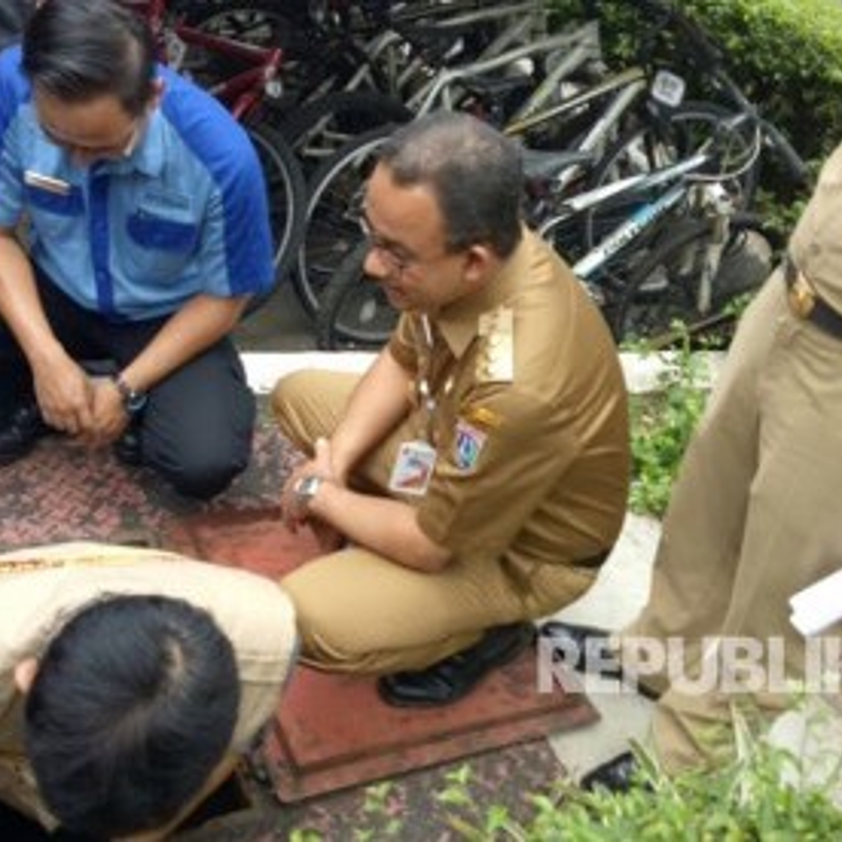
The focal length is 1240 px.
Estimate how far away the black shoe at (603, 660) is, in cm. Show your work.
Opposite edges: (538, 626), (657, 698)
Physical size across the view ≈ 33.5 cm
Size in the image = √((657 - 538)² + (698 - 626)²) = 139 px
Distance from the camera = focal length × physical size / size in the image = 1240 × 33.5 / 139 = 298.8 cm
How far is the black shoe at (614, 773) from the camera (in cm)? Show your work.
Opposite edges: (581, 787), (637, 756)
Physical size across the view ≈ 13.6 cm
Size in the image = √((637 - 581)² + (787 - 756)²) = 64 px
Distance from the camera = focal length × physical size / size in the image = 1240 × 13.6 / 64 = 263.5 cm
